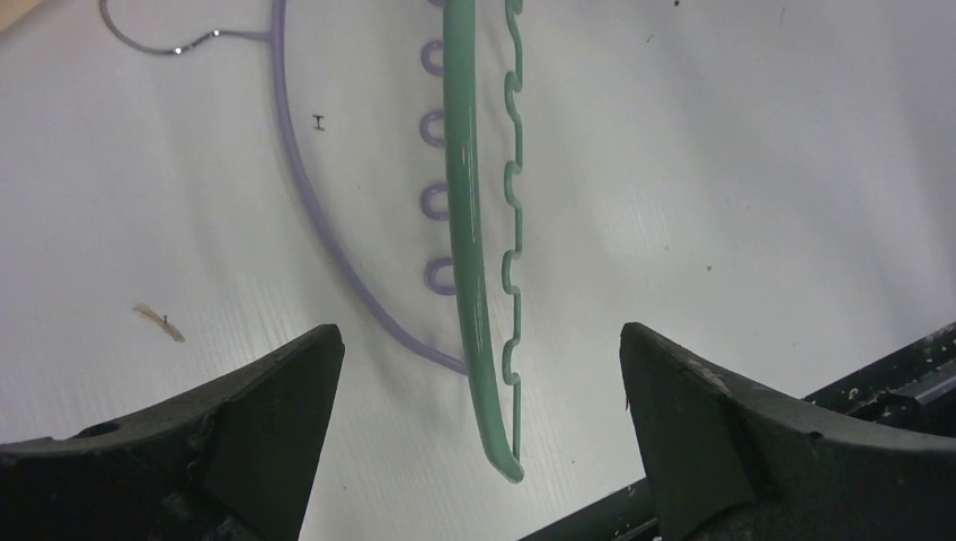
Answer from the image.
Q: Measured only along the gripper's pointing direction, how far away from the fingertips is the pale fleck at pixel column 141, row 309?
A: About 7.2 cm, forward only.
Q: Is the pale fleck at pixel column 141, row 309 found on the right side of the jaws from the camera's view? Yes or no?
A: no
